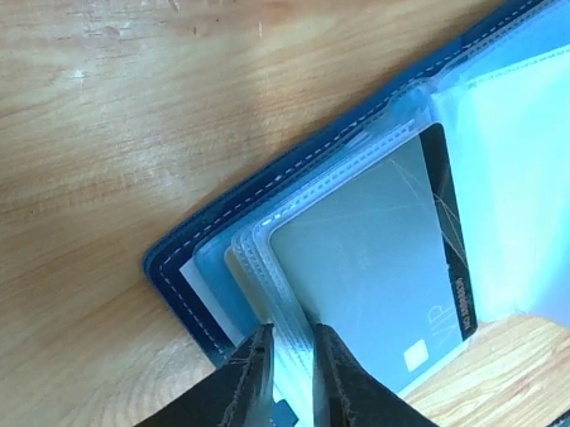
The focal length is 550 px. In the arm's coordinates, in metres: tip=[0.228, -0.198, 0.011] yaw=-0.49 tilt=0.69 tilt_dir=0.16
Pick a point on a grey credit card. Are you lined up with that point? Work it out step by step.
Grey credit card: pixel (378, 264)
Going straight down, the gripper lands at: (287, 334)
Error right in the picture ≈ 0.026 m
Error up in the picture ≈ 0.017 m
Picture right, in the arm's axes = (cos(yaw), sin(yaw)) = (cos(-0.49), sin(-0.49)) = (0.882, -0.471)
Picture up, in the arm's axes = (-sin(yaw), cos(yaw)) = (0.471, 0.882)
Move = error right * picture right + error up * picture up = 0.026 * (0.882, -0.471) + 0.017 * (0.471, 0.882) = (0.031, 0.003) m
Goal = tip + move = (0.228, -0.198) + (0.031, 0.003) = (0.259, -0.195) m
Distance to move = sqrt(0.031^2 + 0.003^2) = 0.031 m
Lined up (within 0.02 m)? 0.031 >= 0.02, so no
